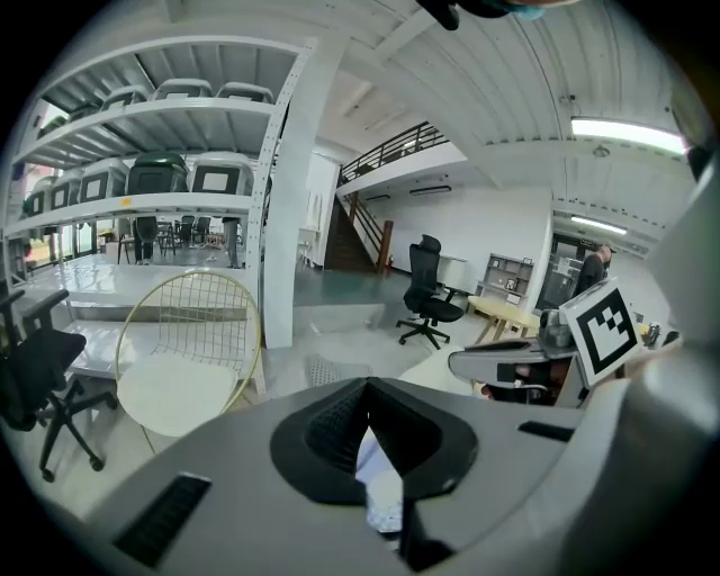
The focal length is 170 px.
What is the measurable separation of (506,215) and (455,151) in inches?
64.17

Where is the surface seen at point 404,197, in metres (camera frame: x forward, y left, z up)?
(4.919, -1.291, 3.059)

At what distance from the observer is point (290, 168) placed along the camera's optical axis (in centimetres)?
92.7

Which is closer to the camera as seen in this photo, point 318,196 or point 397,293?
point 397,293

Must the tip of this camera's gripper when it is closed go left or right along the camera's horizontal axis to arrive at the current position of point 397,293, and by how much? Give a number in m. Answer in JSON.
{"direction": "right", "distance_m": 0.512}

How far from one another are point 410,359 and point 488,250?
10.020 feet

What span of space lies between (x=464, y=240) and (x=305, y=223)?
12.868ft

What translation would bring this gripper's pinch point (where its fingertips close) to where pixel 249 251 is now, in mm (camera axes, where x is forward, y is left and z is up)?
(502, 478, 226)

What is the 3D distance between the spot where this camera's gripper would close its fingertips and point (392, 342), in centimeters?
172.7

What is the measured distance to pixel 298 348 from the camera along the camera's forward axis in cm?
137.3

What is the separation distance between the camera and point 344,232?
4767 millimetres

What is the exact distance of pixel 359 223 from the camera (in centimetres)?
534.1

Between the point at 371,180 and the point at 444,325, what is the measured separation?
4.38 m

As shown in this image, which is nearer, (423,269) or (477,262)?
(423,269)

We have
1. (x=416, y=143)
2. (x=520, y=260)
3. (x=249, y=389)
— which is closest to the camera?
(x=249, y=389)

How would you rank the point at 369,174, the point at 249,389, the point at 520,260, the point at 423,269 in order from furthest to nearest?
the point at 369,174, the point at 520,260, the point at 423,269, the point at 249,389

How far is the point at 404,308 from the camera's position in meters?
2.18

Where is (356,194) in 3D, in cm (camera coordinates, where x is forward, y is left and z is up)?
(535.5, 26.5, 342.0)

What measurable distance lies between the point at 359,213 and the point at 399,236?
61.71 inches

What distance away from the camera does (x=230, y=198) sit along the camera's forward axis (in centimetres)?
50.6

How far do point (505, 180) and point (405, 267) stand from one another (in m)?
3.34

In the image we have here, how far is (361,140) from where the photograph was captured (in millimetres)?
5426

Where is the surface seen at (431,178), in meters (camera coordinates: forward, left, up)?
(3.578, -1.669, 2.851)

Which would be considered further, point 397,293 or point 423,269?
point 397,293

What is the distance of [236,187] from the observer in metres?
0.60

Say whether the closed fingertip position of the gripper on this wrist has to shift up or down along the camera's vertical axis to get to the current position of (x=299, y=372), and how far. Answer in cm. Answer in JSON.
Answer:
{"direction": "down", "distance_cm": 51.5}

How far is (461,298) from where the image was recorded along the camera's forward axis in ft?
10.47
